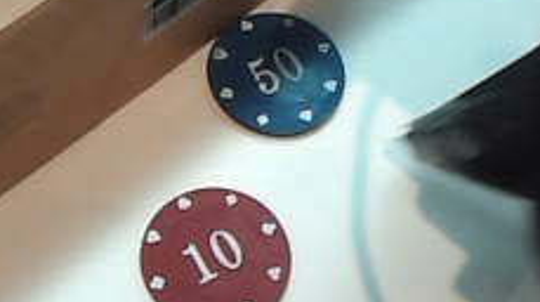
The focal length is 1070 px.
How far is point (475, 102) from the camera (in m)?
0.257
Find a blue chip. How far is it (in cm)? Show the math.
Location: (274, 71)
Edge pixels: (208, 74), (343, 74)
Size in pixels = 343 − 208 = 135 px
Real size ≈ 3.8 cm
Depth = focal length × real size ÷ size in pixels = 1070 × 3.8 ÷ 135 = 30.1 cm
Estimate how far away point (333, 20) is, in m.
0.308
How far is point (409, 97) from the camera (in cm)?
30.1
